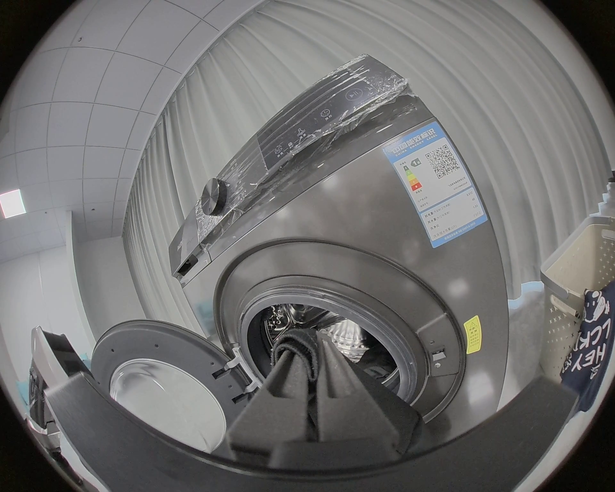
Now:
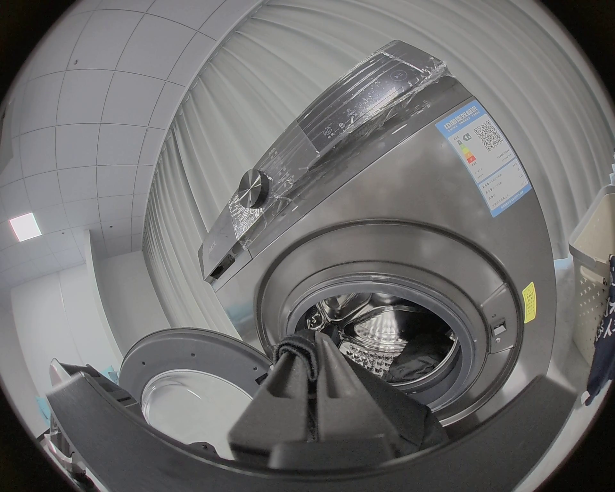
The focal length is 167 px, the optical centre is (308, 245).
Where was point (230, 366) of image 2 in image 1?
[190, 359]
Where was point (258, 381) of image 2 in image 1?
[215, 376]
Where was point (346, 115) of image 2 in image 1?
[296, 135]
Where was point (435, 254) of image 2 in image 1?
[370, 277]
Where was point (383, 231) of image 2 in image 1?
[322, 250]
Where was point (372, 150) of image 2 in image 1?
[316, 172]
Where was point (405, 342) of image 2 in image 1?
[365, 349]
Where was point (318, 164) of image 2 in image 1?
[267, 181]
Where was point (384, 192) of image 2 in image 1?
[323, 214]
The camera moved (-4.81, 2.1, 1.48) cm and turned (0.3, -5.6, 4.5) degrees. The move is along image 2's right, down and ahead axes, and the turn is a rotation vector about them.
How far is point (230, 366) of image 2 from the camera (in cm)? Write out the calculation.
Same point in image 1: (190, 359)
Lens distortion: too large to triangulate
Estimated depth ≈ 26.6 cm
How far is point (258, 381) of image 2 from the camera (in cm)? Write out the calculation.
Same point in image 1: (215, 376)
Lens distortion: too large to triangulate
Estimated depth ≈ 27.2 cm
